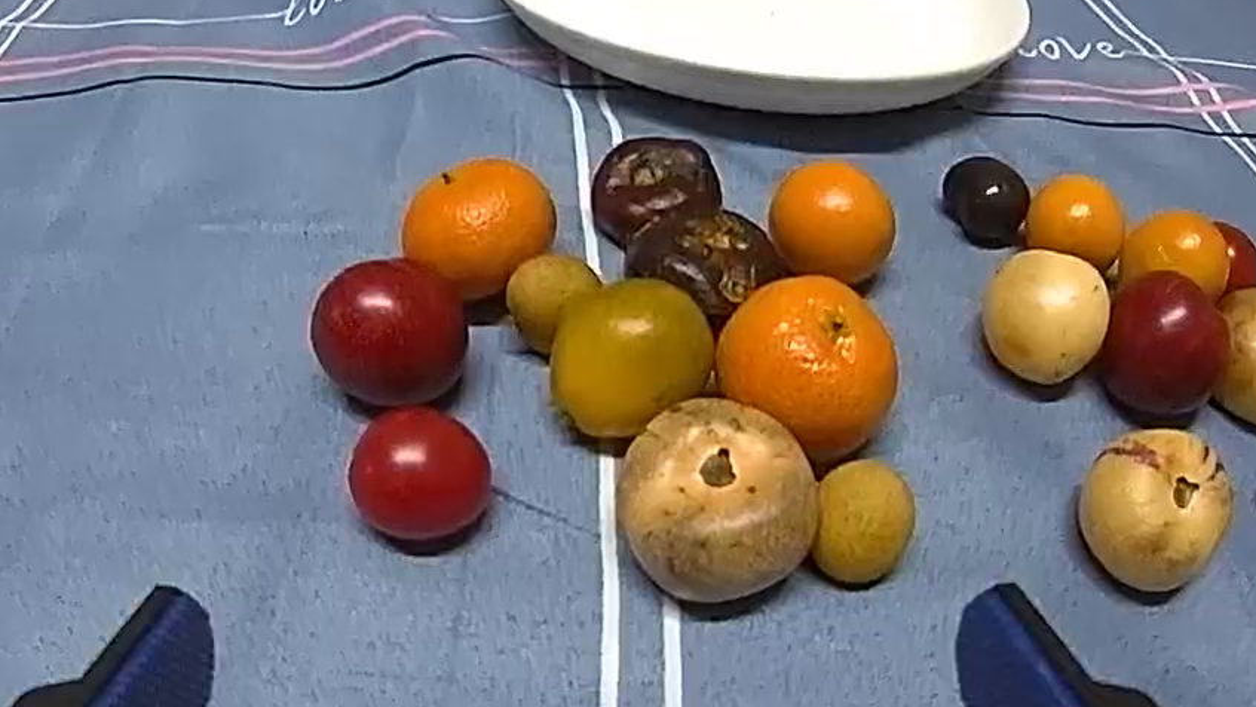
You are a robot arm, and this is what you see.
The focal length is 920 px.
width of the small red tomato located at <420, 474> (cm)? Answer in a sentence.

The small red tomato located at <420, 474> is approximately 3.3 centimetres in width.

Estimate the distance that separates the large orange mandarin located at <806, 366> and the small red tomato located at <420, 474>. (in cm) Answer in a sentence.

Going straight from the large orange mandarin located at <806, 366> to the small red tomato located at <420, 474> covers 9.1 centimetres.

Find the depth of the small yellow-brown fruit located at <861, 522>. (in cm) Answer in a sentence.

Looking through the camera, the small yellow-brown fruit located at <861, 522> is about 19.1 centimetres away.

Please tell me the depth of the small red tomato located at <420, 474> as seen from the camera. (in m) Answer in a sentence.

From the viewpoint of this photo, the small red tomato located at <420, 474> is 0.197 metres away.

